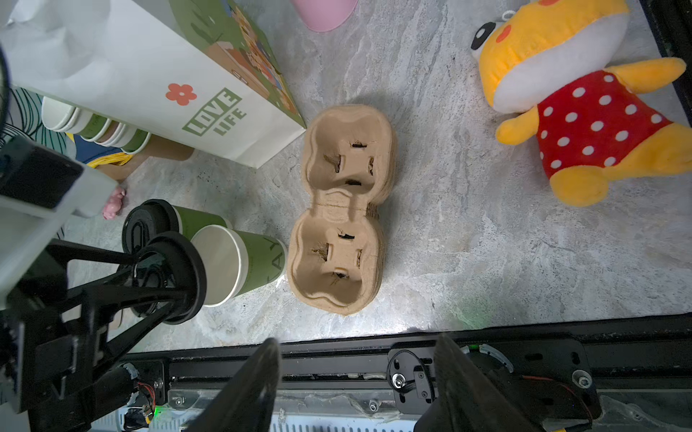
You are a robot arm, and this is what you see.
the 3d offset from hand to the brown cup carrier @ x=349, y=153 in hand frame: 0.4 cm to the left, 1.0 cm up, 24.9 cm forward.
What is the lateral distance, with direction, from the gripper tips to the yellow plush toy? 16.8 cm to the right.
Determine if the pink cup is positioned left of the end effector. Yep.
